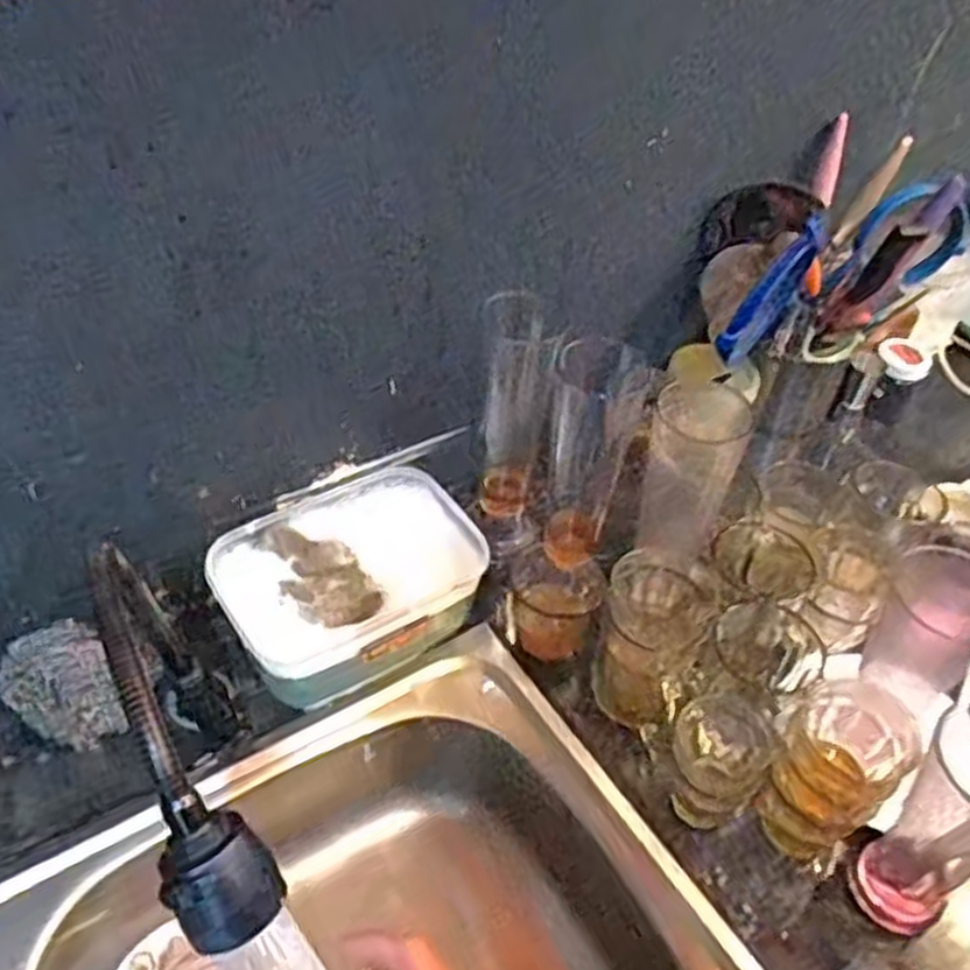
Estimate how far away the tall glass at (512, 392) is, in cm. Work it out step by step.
Endpoints: (517, 290), (507, 519)
Actual size ≈ 18.9 cm
Size in the image = √((517 - 507)² + (519 - 290)²) = 229 px
Focal length ≈ 910 px
Distance = focal length × actual size / size in the image = 910 × 18.9 / 229 = 75.1 cm
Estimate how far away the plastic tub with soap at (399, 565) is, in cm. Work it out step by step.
Endpoints: (239, 638), (472, 521)
Actual size ≈ 20.9 cm
Size in the image = √((472 - 239)² + (638 - 521)²) = 261 px
Distance = focal length × actual size / size in the image = 910 × 20.9 / 261 = 72.9 cm
